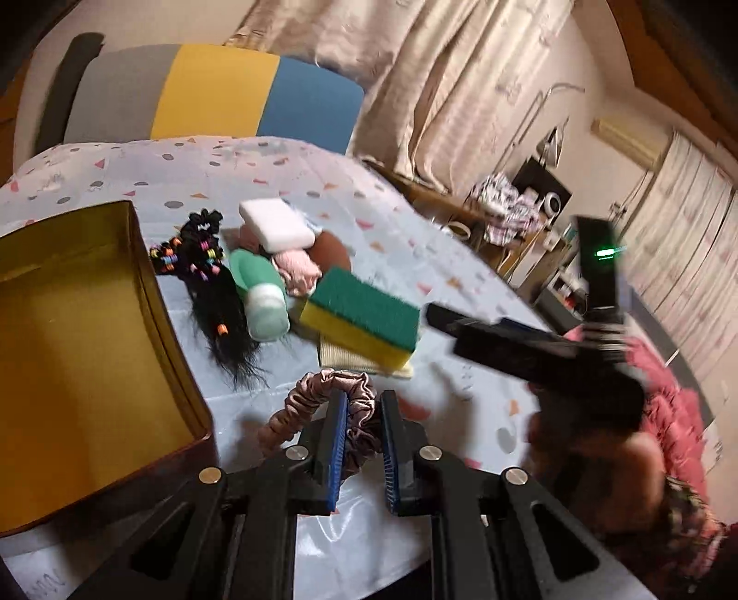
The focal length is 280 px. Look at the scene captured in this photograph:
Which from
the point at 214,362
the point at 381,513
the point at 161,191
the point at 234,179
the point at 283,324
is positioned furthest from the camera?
the point at 234,179

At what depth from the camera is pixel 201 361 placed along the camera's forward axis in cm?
18.3

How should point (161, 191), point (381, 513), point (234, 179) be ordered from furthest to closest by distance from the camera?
point (234, 179) > point (161, 191) > point (381, 513)

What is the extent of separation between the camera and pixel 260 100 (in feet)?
2.27

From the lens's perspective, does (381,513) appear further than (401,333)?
No

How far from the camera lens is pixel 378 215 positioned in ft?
1.78

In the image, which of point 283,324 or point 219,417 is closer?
point 219,417

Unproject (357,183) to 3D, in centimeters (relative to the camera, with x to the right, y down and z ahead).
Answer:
(-1.4, -33.9, 63.7)

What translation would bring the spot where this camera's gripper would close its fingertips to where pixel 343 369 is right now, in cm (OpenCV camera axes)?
(-1.6, 0.5, 11.1)

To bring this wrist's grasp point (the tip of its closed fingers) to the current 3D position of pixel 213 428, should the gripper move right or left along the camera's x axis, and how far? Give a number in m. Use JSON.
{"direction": "left", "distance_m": 0.065}

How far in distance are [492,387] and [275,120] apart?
1.01 meters

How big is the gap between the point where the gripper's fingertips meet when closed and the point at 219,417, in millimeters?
101

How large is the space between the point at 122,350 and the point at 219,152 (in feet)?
2.33

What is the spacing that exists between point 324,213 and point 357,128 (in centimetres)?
92.1

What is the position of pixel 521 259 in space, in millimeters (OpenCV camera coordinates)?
(1284, -508, 1999)

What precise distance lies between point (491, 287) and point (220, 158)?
748 mm

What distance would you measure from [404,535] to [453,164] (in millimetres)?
1597

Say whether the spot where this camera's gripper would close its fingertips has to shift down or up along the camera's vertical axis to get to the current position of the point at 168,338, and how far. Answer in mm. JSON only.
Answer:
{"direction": "up", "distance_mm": 25}

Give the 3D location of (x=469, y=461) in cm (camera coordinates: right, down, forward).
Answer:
(9.6, 12.4, 21.9)

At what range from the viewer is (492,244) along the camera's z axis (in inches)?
77.56

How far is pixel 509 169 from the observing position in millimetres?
1826

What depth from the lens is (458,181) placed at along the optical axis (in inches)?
56.44

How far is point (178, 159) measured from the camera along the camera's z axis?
1.502 feet

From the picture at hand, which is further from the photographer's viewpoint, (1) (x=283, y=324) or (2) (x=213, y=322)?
(1) (x=283, y=324)

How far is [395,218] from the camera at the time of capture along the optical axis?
607 millimetres

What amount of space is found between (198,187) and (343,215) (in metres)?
0.28

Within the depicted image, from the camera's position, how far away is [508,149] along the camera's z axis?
64.81 inches
